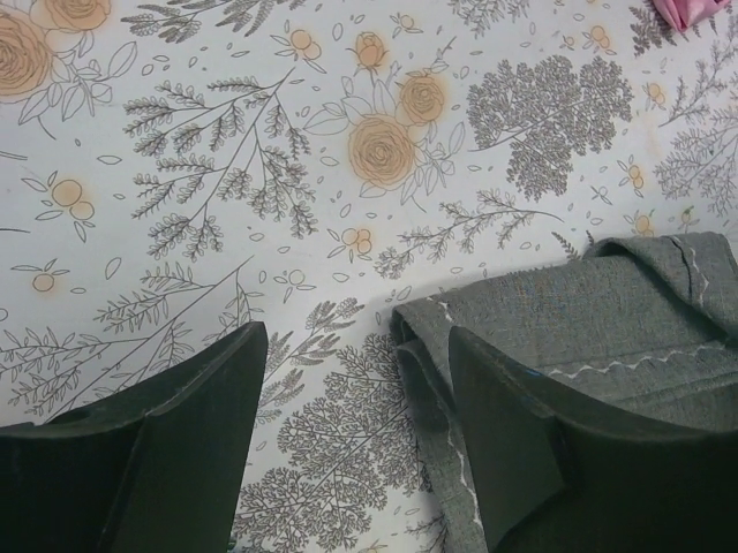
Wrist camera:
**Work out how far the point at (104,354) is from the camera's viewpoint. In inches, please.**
I'd say 8.4in.

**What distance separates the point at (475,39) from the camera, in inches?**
Approximately 10.6in.

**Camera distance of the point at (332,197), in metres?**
It's about 0.245m away.

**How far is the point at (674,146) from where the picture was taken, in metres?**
Somewhere near 0.321m.

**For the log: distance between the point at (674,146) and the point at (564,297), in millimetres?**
It comes to 160mm.

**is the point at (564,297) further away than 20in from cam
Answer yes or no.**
No

